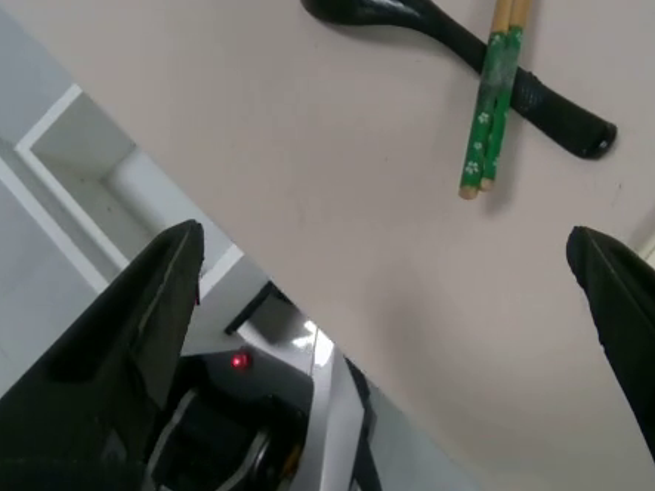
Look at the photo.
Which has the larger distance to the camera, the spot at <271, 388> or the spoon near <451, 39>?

the spot at <271, 388>

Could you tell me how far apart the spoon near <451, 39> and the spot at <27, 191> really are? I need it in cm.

54.6 centimeters

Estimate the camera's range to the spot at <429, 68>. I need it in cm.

23.9 centimeters

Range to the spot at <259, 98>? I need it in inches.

9.9 inches

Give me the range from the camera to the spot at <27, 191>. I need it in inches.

23.0 inches

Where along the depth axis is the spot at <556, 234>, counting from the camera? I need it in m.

0.213 meters

